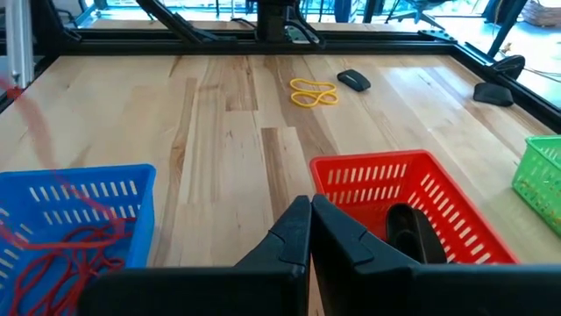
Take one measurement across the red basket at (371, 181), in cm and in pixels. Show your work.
Actual span: about 13.1 cm
Edges: (311, 164), (485, 221)
Span in the image = sqrt((485 - 311)^2 + (221 - 164)^2) = 183 px
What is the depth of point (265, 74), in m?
0.47
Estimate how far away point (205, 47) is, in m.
0.50
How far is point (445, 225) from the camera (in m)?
0.23
